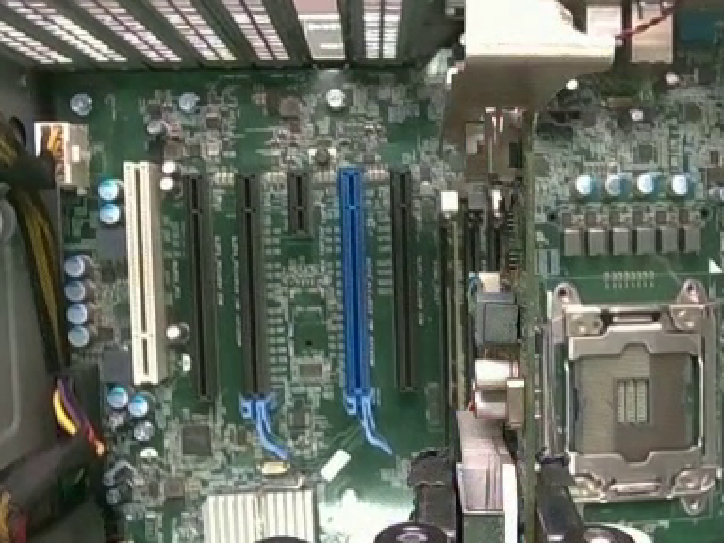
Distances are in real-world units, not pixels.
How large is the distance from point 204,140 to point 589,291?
16.9 cm

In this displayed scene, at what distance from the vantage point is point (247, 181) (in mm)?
304

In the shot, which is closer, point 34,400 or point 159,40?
point 159,40

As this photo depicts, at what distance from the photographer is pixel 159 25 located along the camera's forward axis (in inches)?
9.63

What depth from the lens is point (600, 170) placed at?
0.302 m

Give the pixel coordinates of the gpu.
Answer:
[489,368]

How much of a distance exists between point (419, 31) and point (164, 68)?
0.108 metres

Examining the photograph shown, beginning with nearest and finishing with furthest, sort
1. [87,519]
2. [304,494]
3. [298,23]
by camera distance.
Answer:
[298,23]
[87,519]
[304,494]

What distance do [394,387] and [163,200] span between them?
120 mm

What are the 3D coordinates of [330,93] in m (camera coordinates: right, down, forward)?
(-0.012, -0.072, 0.303)

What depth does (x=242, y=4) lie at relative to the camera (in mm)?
223

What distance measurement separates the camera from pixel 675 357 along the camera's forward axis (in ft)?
0.994

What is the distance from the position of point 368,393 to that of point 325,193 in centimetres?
8.3

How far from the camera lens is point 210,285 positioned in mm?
308

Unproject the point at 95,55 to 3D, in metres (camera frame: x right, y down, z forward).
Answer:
(-0.096, -0.079, 0.281)

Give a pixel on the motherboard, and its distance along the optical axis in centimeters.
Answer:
(298, 368), 30.9 centimeters

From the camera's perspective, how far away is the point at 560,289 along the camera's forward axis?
0.305 metres

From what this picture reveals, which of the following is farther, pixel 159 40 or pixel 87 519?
pixel 87 519

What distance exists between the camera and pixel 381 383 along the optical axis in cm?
30.8
